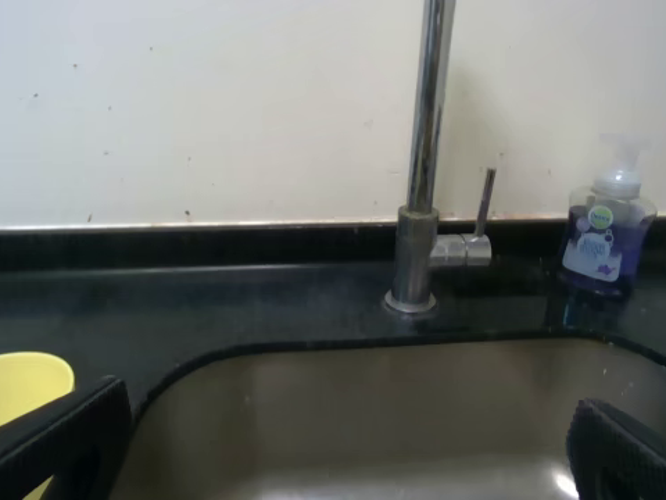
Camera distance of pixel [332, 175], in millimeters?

478 millimeters

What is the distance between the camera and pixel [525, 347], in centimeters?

40.3 centimeters

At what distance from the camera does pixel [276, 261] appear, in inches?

19.6 inches

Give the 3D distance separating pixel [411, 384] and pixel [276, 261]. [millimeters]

195 millimeters

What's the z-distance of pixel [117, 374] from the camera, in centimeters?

34.5 centimeters

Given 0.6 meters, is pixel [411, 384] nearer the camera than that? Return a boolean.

True

